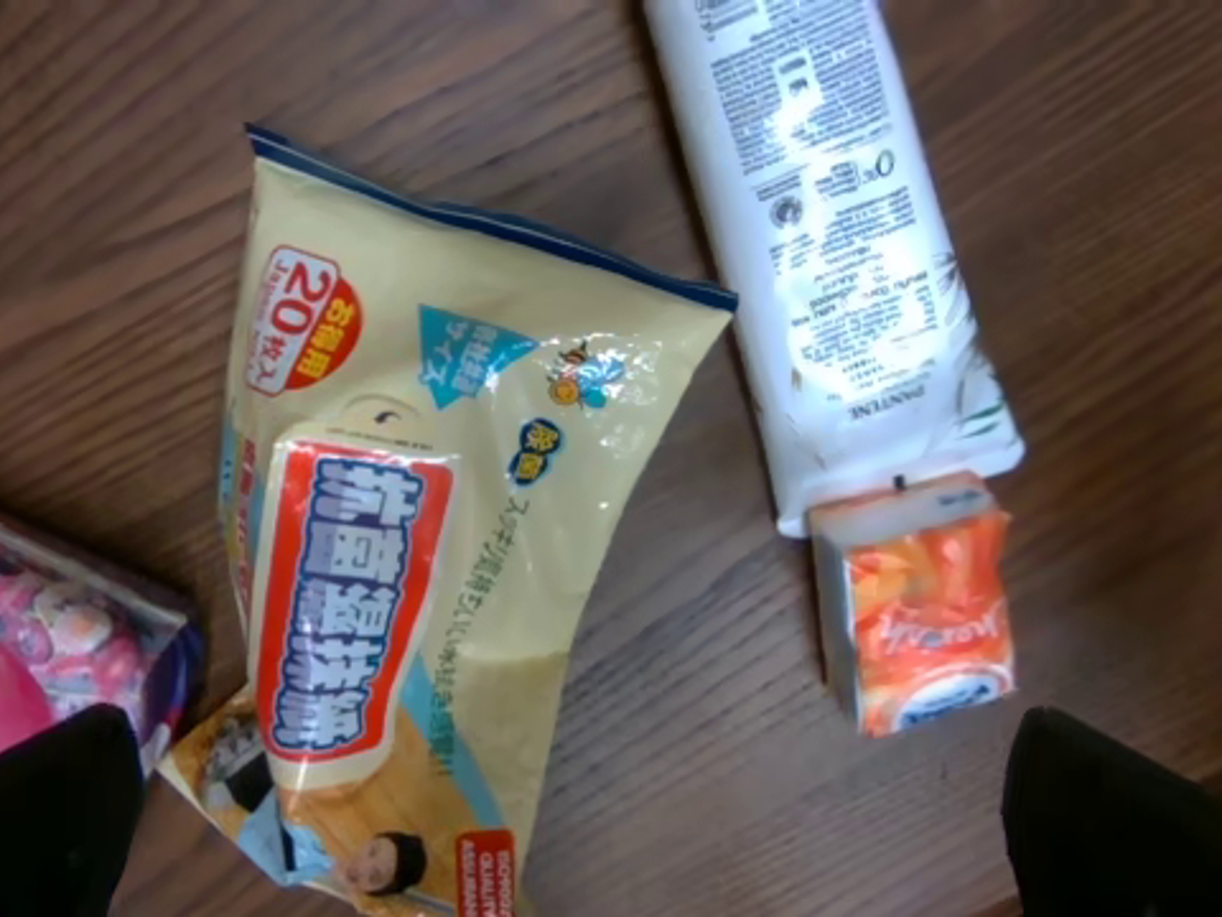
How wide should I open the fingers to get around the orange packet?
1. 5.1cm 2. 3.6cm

1.

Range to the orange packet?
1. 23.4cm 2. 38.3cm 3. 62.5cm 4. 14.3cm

1.

